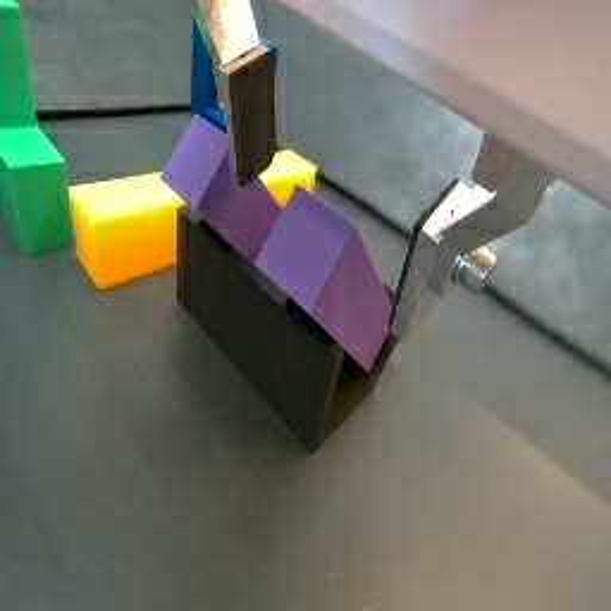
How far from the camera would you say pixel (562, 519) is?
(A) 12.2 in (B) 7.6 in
(B) 7.6 in
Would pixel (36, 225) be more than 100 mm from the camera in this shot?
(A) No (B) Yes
(B) Yes
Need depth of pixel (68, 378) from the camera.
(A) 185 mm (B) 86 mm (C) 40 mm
(A) 185 mm
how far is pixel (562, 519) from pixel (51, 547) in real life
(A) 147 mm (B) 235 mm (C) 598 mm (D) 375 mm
(B) 235 mm
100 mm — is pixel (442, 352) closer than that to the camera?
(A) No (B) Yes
(A) No
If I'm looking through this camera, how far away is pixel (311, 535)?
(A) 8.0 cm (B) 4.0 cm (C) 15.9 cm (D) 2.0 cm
(C) 15.9 cm
